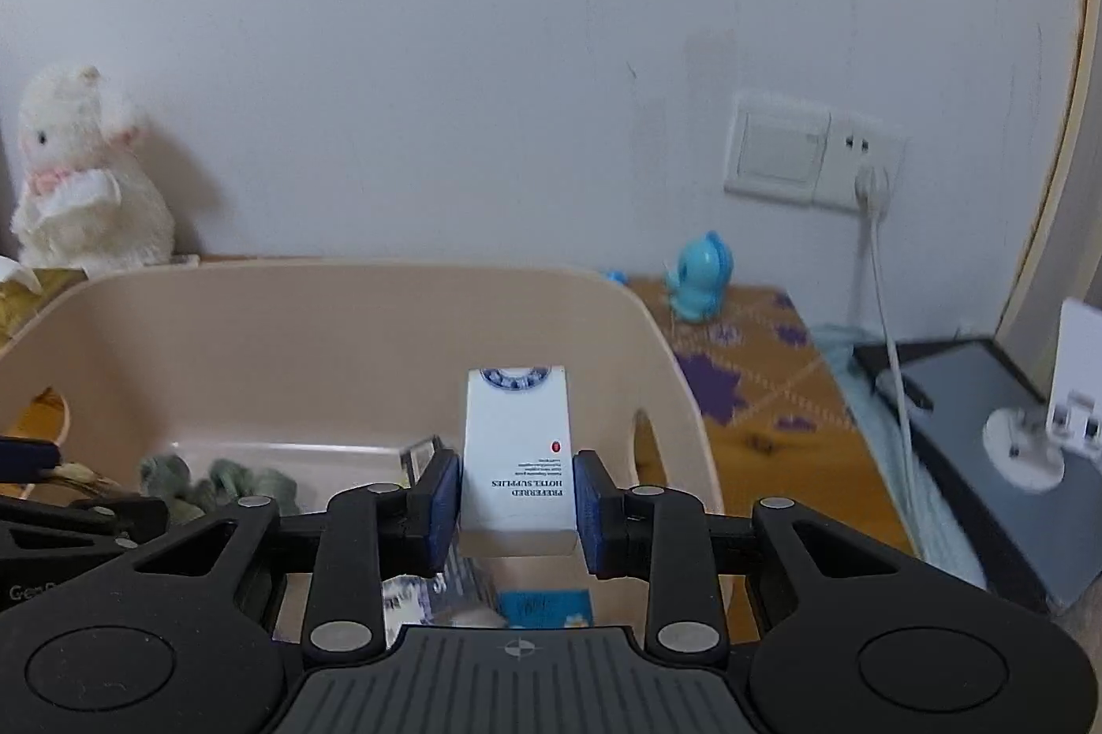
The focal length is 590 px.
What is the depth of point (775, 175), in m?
0.474
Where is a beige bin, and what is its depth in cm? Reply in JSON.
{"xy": [305, 368], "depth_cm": 30.1}
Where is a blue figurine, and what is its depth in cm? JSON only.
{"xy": [700, 279], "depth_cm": 45.3}
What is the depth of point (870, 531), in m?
0.289
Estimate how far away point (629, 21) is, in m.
0.416
